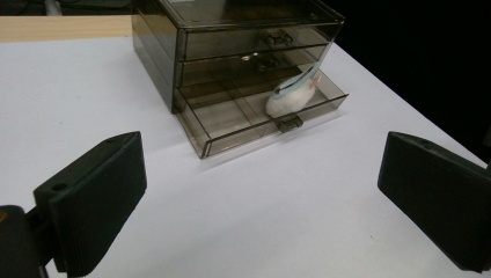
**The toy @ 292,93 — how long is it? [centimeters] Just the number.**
7.4

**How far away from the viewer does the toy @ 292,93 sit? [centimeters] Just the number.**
28.7

